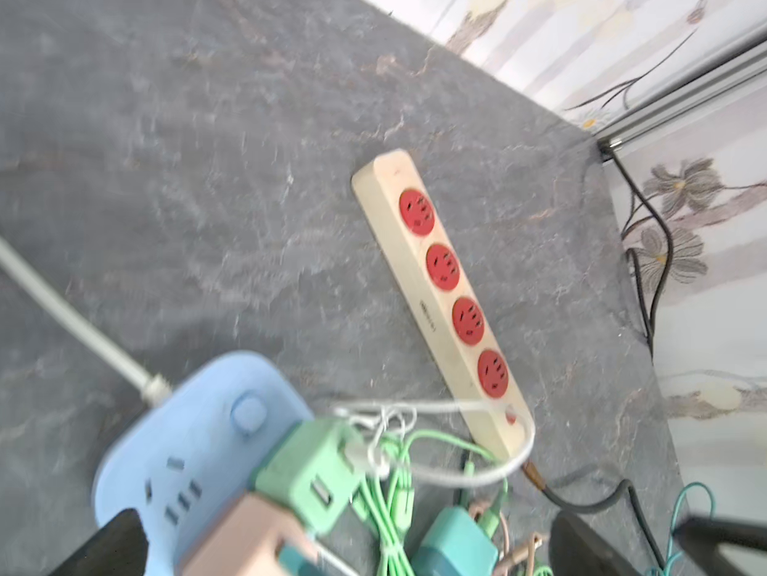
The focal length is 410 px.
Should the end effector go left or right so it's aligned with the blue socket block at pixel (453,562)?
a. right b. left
a. right
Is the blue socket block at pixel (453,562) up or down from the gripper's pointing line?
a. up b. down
b. down
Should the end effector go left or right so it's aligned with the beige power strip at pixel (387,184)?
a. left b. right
b. right
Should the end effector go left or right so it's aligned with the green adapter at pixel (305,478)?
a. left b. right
a. left
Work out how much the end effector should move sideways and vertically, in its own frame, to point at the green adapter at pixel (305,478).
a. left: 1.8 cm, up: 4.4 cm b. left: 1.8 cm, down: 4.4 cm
b. left: 1.8 cm, down: 4.4 cm
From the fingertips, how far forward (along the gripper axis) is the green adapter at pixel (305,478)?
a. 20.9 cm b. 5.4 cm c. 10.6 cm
b. 5.4 cm
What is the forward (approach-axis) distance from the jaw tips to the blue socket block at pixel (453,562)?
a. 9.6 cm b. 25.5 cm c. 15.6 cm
a. 9.6 cm
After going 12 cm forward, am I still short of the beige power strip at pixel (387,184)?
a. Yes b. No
a. Yes
